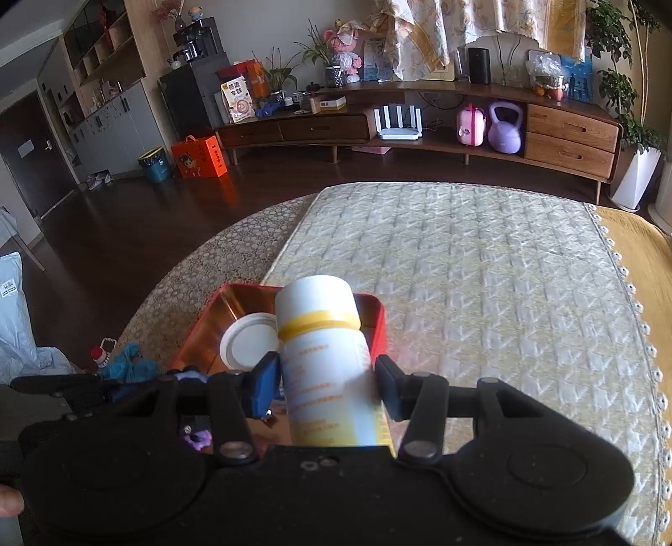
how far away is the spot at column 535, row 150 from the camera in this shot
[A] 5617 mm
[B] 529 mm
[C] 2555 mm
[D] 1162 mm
D
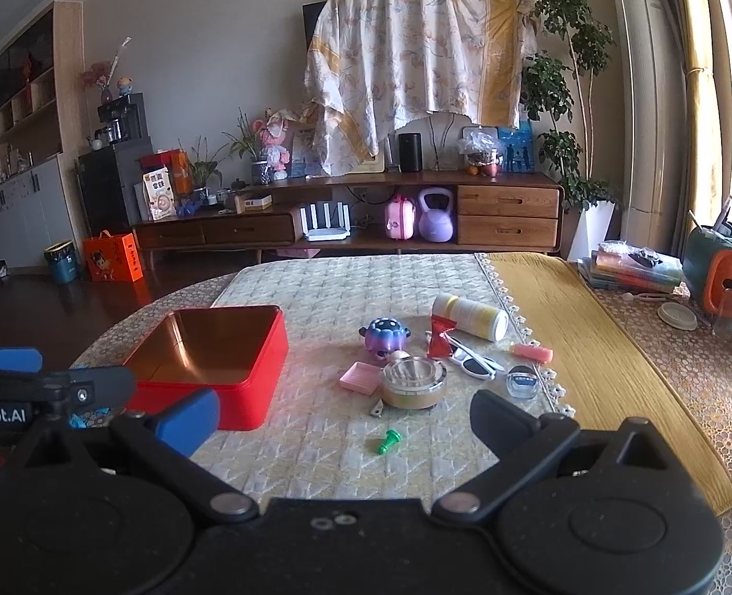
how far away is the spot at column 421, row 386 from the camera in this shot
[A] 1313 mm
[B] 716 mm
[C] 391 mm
C
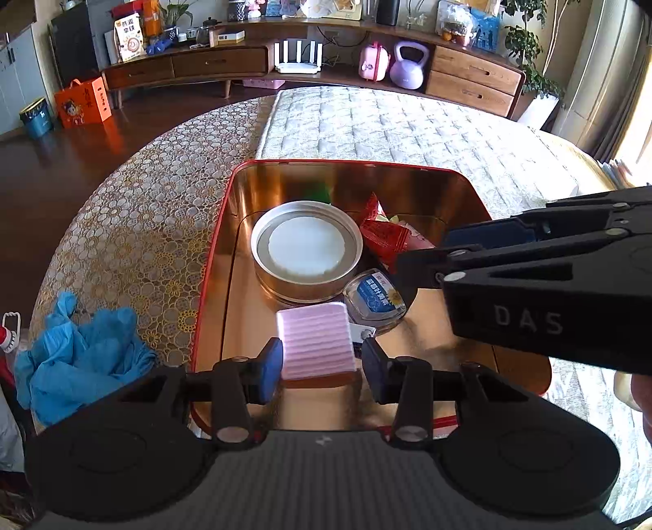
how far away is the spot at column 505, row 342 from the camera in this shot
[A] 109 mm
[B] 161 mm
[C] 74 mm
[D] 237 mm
C
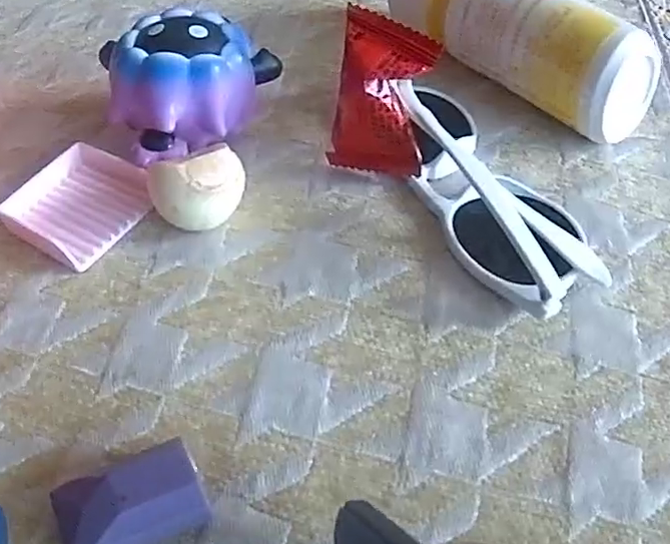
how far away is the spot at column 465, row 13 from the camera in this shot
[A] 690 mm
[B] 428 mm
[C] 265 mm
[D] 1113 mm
C
